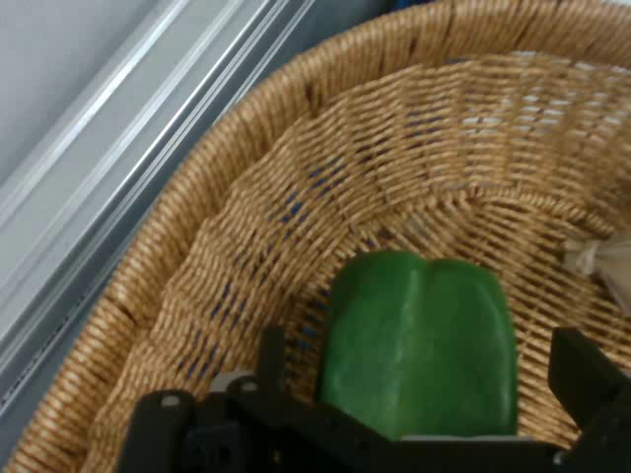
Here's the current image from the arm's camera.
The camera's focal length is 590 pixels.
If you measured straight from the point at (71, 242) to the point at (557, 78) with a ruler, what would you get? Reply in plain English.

Estimated: 24.2 cm.

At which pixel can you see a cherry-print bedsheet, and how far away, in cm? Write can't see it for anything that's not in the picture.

can't see it

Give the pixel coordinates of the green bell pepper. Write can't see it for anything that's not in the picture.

(419, 340)

